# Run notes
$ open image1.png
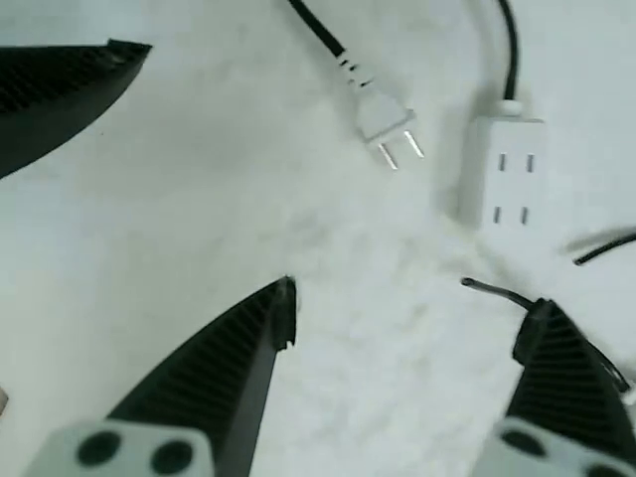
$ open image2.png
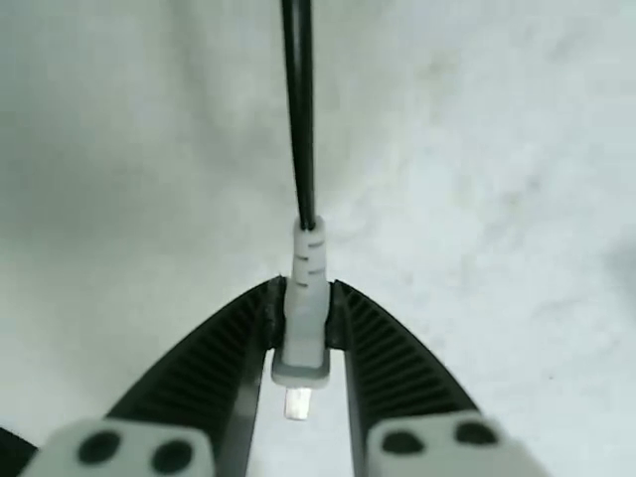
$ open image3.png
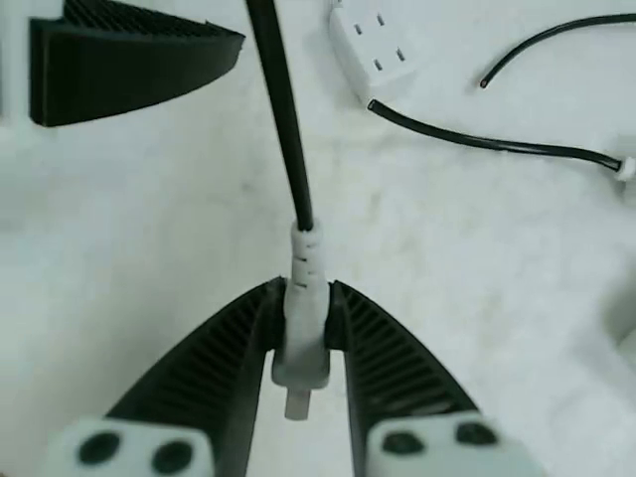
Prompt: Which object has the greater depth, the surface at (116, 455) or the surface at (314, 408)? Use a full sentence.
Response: Of the surface at (116, 455) and the surface at (314, 408), the camera is farther from the surface at (314, 408).

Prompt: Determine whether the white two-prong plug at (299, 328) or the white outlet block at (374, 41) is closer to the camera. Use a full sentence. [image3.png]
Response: Between the white outlet block at (374, 41) and the white two-prong plug at (299, 328), the nearer to the camera turns out to be the white two-prong plug.

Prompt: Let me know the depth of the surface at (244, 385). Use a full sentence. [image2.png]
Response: From the lens, the surface at (244, 385) is about 9.6 cm away.

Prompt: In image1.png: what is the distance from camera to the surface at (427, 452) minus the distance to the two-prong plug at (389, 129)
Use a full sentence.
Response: The surface at (427, 452) sits deeper in the scene than the two-prong plug at (389, 129), by 4.1 cm.

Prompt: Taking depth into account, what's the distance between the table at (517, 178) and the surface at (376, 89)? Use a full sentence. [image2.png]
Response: The table at (517, 178) and the surface at (376, 89) sit about 5.1 cm from each other.

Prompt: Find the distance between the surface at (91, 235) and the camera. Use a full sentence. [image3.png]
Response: From the look of it, the surface at (91, 235) is 22.8 cm from the camera.

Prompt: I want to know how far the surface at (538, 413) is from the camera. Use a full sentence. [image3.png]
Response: From the look of it, the surface at (538, 413) is 19.4 cm from the camera.

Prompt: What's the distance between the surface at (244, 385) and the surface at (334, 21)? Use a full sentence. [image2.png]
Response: The direct distance between the surface at (244, 385) and the surface at (334, 21) works out to 9.4 cm.

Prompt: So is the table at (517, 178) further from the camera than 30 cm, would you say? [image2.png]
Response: no

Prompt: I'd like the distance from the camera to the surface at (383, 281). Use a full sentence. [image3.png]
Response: The surface at (383, 281) has a depth from the camera of 21.3 cm.

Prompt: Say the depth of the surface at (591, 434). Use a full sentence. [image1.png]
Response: From the look of it, the surface at (591, 434) is 7.7 cm from the camera.

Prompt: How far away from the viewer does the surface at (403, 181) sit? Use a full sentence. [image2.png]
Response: Seen from the camera, the surface at (403, 181) lies at a depth of 14.1 cm.

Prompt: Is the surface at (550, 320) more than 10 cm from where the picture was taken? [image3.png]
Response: yes

